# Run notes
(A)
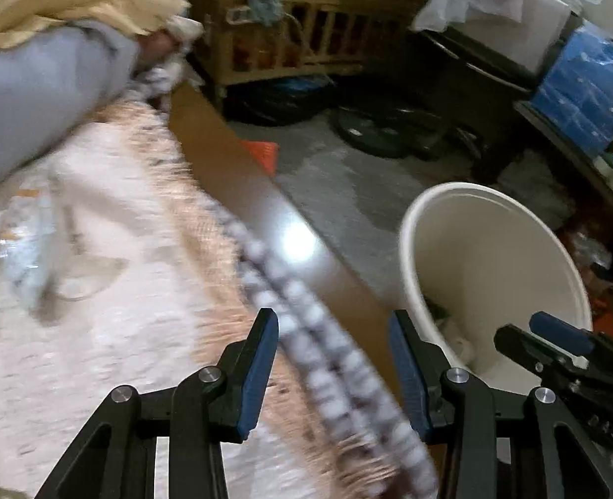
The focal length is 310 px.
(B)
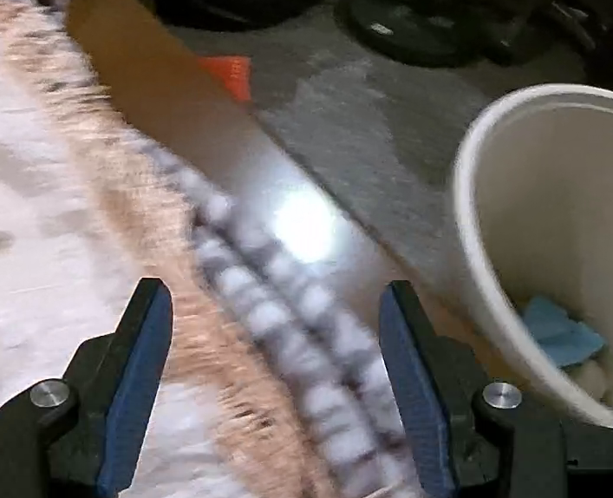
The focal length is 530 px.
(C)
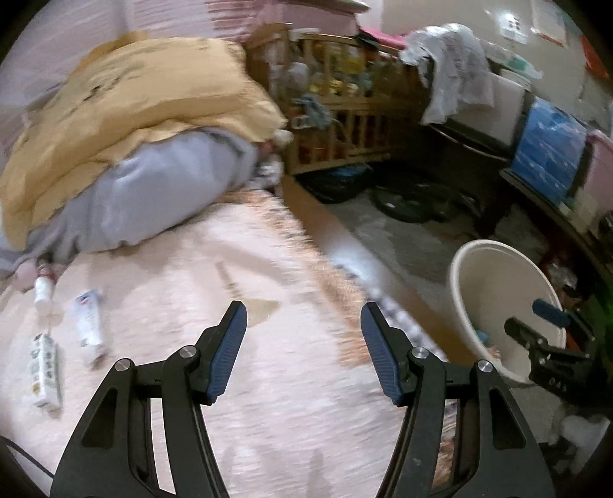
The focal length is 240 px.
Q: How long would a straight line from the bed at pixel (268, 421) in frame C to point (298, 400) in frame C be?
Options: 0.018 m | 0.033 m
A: 0.033 m
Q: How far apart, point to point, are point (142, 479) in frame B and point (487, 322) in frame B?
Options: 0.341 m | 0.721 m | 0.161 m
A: 0.161 m
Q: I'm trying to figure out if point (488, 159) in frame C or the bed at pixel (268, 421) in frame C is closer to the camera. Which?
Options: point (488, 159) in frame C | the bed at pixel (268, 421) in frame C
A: the bed at pixel (268, 421) in frame C
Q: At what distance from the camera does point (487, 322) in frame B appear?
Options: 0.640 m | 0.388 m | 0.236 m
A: 0.236 m
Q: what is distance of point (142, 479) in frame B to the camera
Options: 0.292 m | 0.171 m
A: 0.171 m
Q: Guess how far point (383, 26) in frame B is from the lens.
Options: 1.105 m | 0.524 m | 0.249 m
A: 1.105 m
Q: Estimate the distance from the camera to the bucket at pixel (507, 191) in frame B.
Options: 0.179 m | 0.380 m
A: 0.380 m
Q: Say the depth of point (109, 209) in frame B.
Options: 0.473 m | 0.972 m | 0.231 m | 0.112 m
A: 0.231 m
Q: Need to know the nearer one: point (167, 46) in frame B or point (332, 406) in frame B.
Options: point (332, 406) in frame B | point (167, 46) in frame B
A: point (332, 406) in frame B
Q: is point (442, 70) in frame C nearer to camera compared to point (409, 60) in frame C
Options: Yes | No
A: Yes
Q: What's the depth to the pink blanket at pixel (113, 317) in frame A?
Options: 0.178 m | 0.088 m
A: 0.178 m
